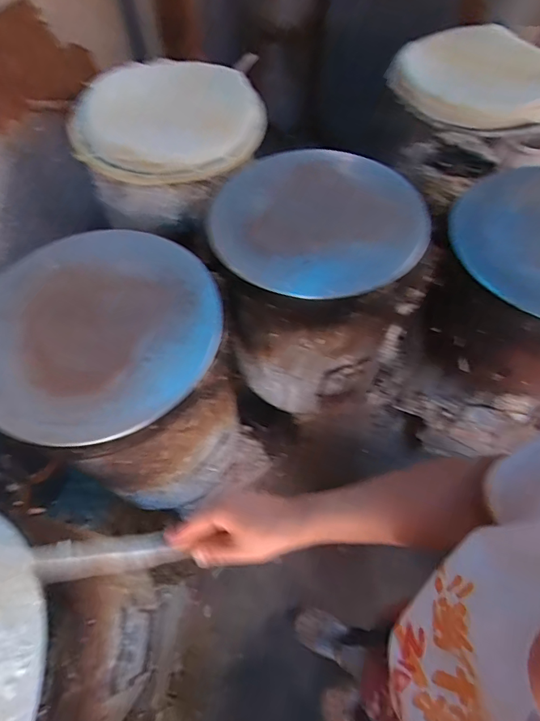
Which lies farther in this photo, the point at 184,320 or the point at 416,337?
the point at 416,337

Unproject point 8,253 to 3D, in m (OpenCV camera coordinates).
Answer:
(-0.628, -0.259, 1.013)

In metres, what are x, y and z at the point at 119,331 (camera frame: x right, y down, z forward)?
(-0.229, -0.045, 0.653)

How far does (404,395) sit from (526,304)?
1.477 ft

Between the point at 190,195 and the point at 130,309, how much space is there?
327 mm

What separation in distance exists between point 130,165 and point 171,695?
1.248 meters

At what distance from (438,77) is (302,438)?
3.378 ft

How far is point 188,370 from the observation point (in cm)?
61.7

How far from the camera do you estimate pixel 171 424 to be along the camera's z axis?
0.611 metres

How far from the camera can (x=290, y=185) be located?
0.807m

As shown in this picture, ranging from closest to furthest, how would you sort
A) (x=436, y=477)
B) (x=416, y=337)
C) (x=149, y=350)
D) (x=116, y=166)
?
1. (x=436, y=477)
2. (x=149, y=350)
3. (x=116, y=166)
4. (x=416, y=337)

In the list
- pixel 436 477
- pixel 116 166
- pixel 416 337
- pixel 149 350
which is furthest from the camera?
pixel 416 337

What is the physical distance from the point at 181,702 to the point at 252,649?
207 millimetres

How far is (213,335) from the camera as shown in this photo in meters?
0.649

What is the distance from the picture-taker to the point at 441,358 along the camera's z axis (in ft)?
3.042

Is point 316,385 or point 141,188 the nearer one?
point 141,188

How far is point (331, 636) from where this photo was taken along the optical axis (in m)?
1.164

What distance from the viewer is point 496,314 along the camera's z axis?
2.355 ft

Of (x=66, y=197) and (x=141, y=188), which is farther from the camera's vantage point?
(x=66, y=197)

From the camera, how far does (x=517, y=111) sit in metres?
0.879

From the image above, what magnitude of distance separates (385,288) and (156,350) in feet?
1.190

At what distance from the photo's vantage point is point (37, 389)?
581mm

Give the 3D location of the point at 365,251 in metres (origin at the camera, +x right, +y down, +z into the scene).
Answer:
(0.161, -0.187, 0.742)
